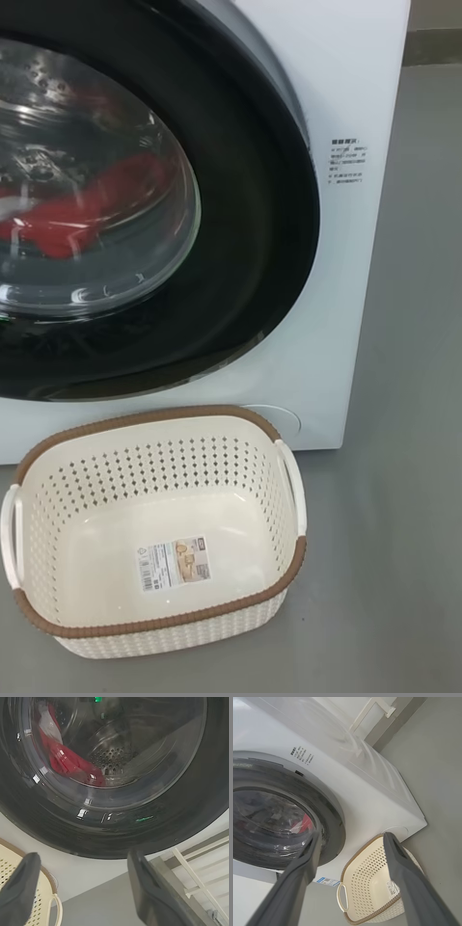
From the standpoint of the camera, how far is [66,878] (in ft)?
1.903

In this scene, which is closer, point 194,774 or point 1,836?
point 194,774

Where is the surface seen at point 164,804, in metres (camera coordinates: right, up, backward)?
(0.091, 0.010, -0.436)

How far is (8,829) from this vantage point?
0.492 metres

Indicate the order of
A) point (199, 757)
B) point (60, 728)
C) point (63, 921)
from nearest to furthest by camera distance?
1. point (199, 757)
2. point (60, 728)
3. point (63, 921)

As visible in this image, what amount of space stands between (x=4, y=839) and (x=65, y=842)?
6.77 inches

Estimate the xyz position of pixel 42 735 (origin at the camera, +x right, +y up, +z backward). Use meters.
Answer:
(-0.151, 0.158, -0.473)

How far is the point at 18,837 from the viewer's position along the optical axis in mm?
505

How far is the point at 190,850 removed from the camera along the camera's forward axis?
1789 millimetres

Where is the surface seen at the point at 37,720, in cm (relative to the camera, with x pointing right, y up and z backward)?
(-15.7, 18.5, -45.7)

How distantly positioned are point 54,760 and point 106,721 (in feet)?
0.440

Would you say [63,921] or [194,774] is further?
[63,921]

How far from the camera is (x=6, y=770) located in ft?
1.267

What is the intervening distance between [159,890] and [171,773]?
385 mm

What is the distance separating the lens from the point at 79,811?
453 millimetres

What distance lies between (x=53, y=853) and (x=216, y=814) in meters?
0.361

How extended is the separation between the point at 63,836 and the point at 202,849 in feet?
5.024

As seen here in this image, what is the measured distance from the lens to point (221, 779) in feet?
1.336

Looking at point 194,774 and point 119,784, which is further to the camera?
point 119,784

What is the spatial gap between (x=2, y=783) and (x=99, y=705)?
0.244m

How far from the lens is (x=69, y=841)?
45.0cm

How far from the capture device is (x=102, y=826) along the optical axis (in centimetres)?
45.3

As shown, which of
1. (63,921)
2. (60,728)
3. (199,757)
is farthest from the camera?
(63,921)
